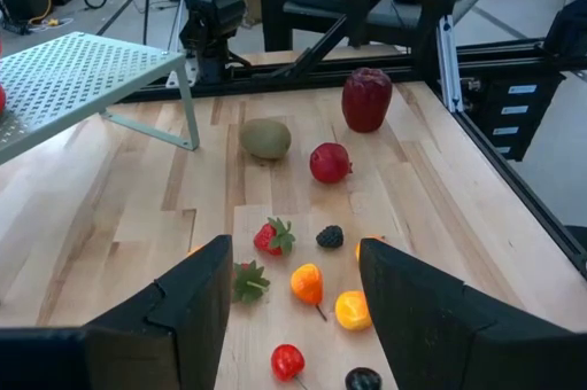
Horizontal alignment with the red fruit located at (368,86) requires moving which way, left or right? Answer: Right
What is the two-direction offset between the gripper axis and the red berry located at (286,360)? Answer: 7 mm right and 158 mm down
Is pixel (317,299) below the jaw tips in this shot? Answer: Yes
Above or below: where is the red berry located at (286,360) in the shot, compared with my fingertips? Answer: Below
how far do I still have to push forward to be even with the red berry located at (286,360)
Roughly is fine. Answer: 116 mm
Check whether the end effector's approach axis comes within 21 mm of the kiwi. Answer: No
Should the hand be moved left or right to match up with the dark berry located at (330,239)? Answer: Right
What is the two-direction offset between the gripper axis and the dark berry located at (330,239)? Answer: 55 mm right and 117 mm down
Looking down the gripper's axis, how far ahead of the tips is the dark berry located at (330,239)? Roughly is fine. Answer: 230 mm
